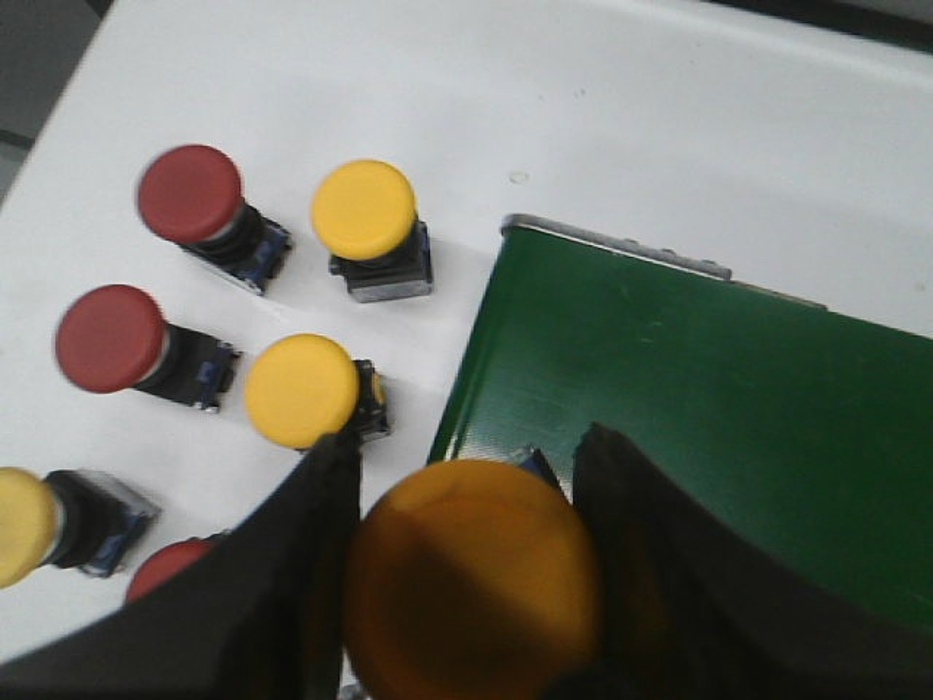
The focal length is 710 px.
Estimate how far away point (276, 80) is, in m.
0.356
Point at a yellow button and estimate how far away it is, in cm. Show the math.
Position in the image: (302, 382)
Endpoints: (251, 418), (351, 360)
Apparent span = √((351 - 251)² + (418 - 360)²) = 116 px
True span ≈ 3.7 cm
Distance = focal length · true span / apparent span = 710 · 3.7 / 116 = 22.6 cm
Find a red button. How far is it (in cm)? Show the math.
Position in the image: (190, 193)
Endpoints: (153, 230), (226, 157)
Apparent span = √((226 - 153)² + (230 - 157)²) = 103 px
True span ≈ 3.7 cm
Distance = focal length · true span / apparent span = 710 · 3.7 / 103 = 25.5 cm
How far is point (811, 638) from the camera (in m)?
0.066
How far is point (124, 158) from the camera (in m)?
0.349
